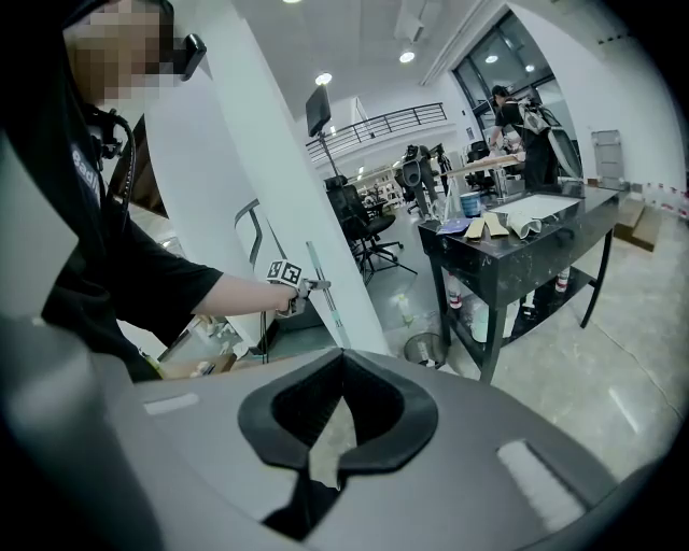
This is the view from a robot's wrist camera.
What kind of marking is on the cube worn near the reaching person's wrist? Black-and-white square marker patterns
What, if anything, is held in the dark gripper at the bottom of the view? It isn't holding anything.
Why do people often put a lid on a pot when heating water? The lid traps heat, so the water boils sooner.
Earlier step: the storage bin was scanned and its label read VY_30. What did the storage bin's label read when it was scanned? VY_30
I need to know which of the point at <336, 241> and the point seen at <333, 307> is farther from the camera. point seen at <333, 307>
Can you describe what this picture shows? A wide-angle view of a bright indoor workspace, with a person in dark clothing reaching out on the left, a black table with items on it on the right, and office chairs and other people in the background.
